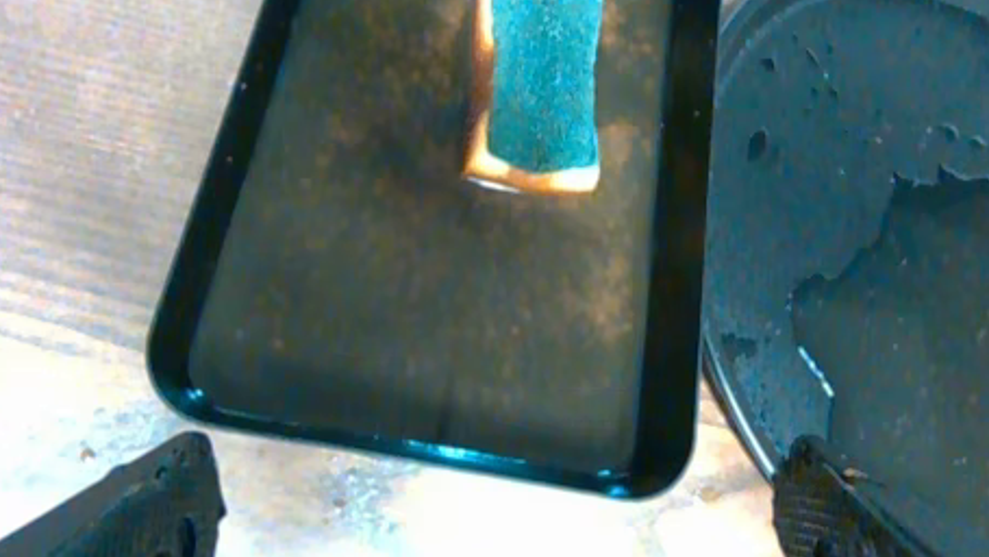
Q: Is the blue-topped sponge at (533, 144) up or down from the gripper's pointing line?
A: Down
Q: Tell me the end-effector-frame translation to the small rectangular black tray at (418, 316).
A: 3.1cm to the left, 8.1cm down, 16.0cm forward
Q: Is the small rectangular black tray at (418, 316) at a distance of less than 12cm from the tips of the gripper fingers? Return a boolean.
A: False
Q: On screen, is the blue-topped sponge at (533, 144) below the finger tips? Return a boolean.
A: False
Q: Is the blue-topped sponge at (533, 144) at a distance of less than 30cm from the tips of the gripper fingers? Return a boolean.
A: True
